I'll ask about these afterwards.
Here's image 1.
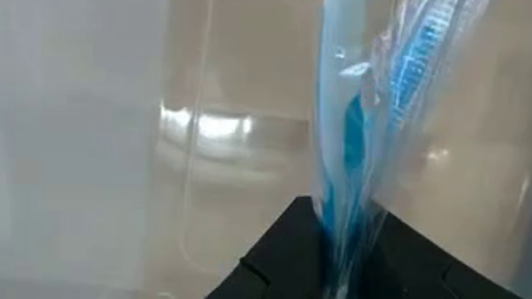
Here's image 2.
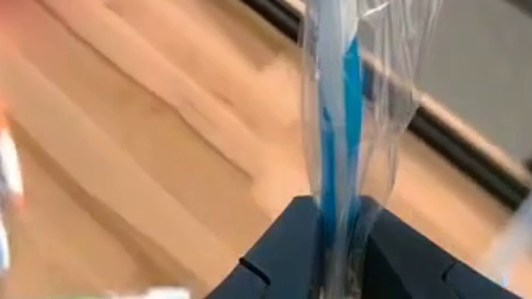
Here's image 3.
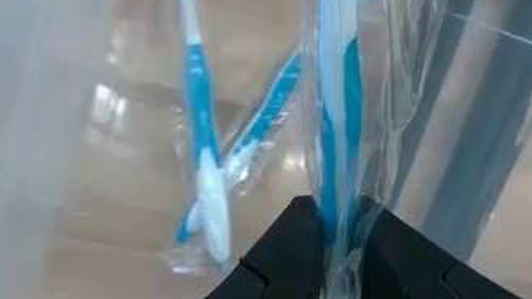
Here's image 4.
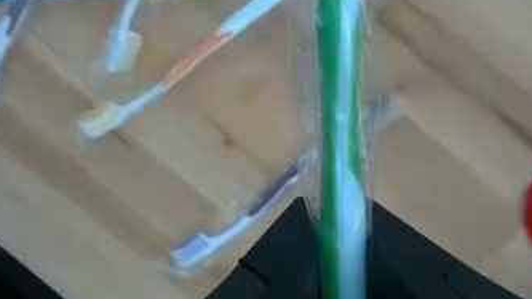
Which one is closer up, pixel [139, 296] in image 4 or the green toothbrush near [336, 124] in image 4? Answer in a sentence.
The green toothbrush near [336, 124] in image 4 is the nearer one.
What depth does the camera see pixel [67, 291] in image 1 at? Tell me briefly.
19.7 centimetres.
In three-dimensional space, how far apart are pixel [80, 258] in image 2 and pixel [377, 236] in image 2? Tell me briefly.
Estimated: 36.7 centimetres.
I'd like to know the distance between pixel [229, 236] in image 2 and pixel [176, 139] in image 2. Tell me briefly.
Approximately 9.6 centimetres.
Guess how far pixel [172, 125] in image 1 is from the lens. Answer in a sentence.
Its depth is about 17.8 centimetres.
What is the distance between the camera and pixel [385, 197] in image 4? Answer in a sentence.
It's 34.6 centimetres away.
